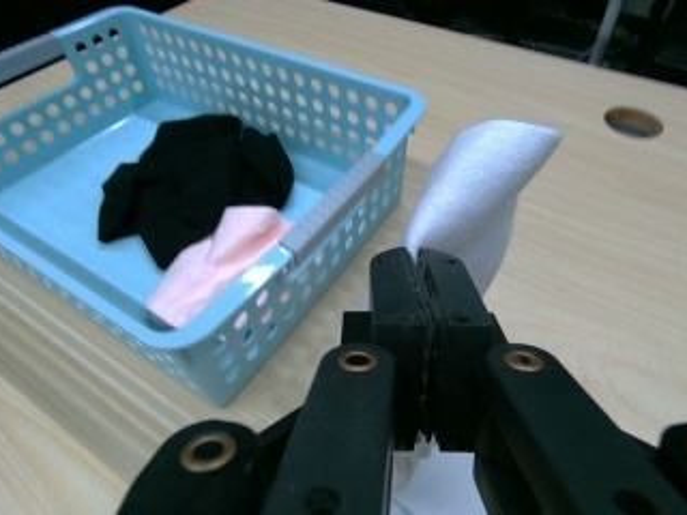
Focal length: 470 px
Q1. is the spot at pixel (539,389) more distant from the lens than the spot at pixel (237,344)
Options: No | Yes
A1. No

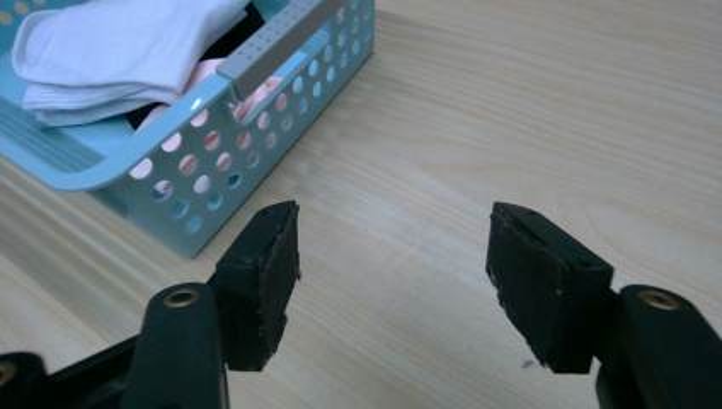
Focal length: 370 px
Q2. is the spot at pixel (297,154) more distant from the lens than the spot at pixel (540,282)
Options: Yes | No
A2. Yes

